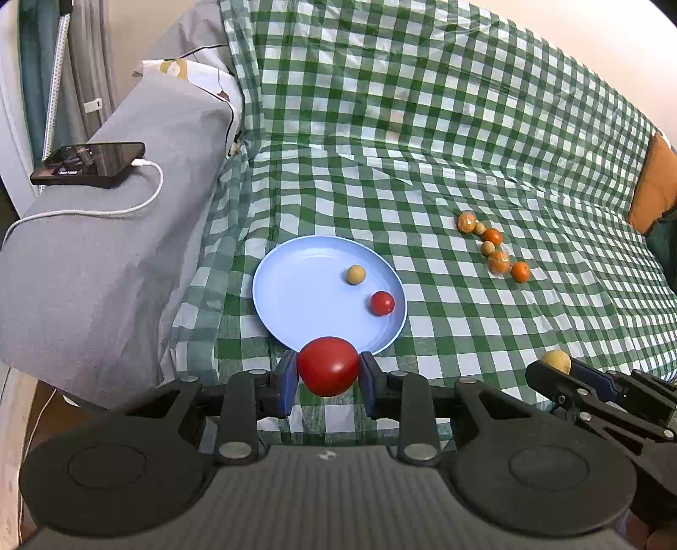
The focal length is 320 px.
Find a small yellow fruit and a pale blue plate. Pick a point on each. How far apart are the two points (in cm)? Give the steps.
Small yellow fruit: at (558, 359), depth ≈ 16.1 cm
Pale blue plate: at (304, 300), depth ≈ 40.5 cm
Difference in the image plane ≈ 18.4 cm
Depth difference = 40.5 − 16.1 = 24.4 cm
Total distance = √(difference in the image plane² + depth difference²) = √(18.4² + 24.4²) = 30.6 cm
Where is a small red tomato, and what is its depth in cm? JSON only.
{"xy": [381, 300], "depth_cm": 40.3}
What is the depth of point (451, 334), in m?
0.410
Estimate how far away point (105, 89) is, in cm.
63.4
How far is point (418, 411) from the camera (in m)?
0.077
